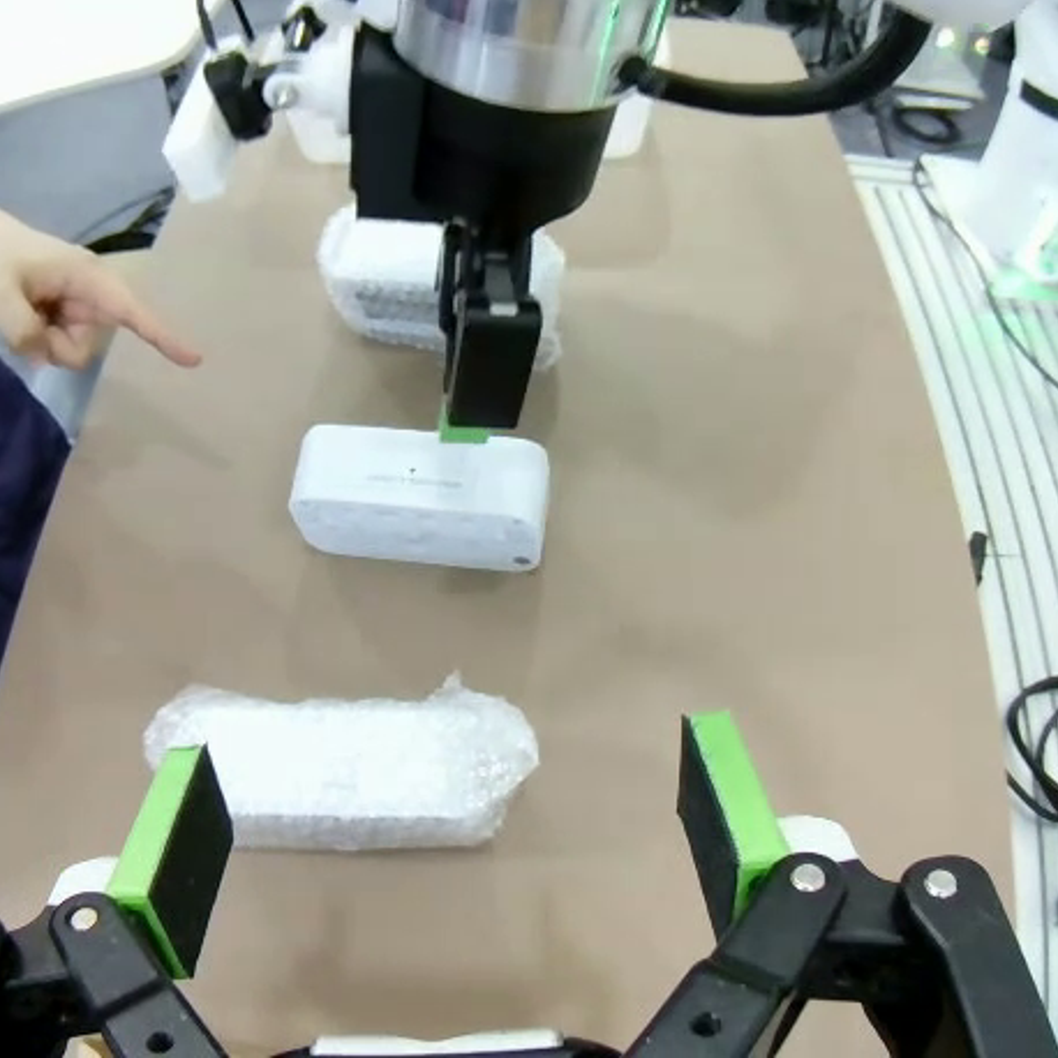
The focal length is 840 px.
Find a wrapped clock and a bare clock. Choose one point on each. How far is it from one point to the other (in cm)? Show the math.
Wrapped clock: at (345, 763), depth ≈ 35.0 cm
Bare clock: at (416, 497), depth ≈ 42.2 cm
Difference across the image ≈ 12.0 cm
Depth difference = 42.2 - 35.0 = 7.2 cm
Total distance = √(difference across the image² + depth difference²) = √(12.0² + 7.2²) = 14.0 cm
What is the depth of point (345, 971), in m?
0.372
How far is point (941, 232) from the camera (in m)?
0.775
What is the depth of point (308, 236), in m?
0.640
